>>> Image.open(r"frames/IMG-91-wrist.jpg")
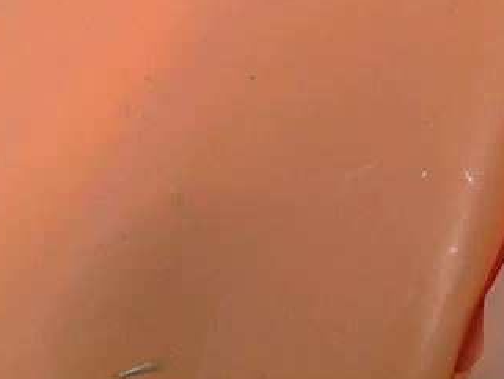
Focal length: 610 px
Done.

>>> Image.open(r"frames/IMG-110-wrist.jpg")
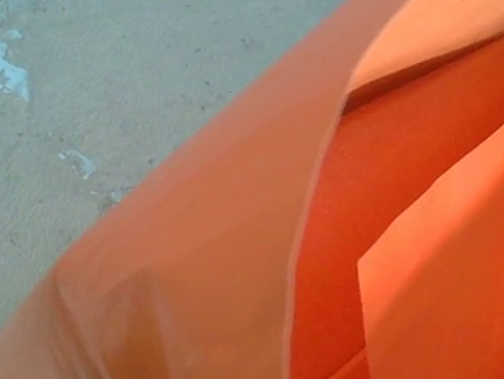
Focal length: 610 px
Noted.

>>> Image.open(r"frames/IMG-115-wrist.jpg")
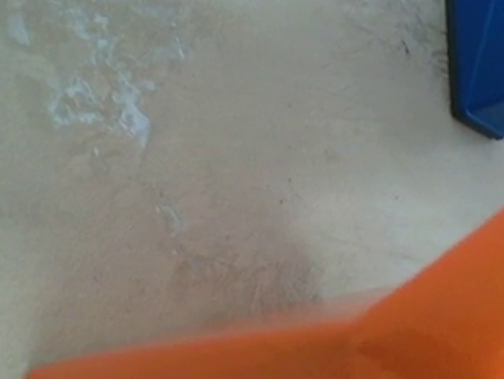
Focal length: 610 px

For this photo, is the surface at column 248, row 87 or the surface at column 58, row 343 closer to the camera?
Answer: Should be the surface at column 58, row 343.
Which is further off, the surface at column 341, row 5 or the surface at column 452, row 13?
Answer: The surface at column 452, row 13 is the farther one.
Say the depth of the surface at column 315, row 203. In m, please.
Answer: 0.313 metres or so.
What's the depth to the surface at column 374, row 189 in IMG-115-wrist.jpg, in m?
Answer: I'd say 0.346 metres.
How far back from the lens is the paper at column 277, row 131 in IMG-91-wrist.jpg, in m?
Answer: About 0.101 metres from the camera.
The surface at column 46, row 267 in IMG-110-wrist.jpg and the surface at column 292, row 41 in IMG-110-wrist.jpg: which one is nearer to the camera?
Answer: The surface at column 46, row 267 in IMG-110-wrist.jpg, I think.
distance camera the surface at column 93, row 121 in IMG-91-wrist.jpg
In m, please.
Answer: Depth: 0.122 metres.
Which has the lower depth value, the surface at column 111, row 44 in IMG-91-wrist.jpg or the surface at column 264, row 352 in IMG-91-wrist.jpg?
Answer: That's the surface at column 264, row 352 in IMG-91-wrist.jpg.
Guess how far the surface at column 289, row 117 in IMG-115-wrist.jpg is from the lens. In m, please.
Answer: Roughly 0.314 metres.
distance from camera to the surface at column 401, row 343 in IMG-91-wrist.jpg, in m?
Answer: Maybe 0.080 metres.
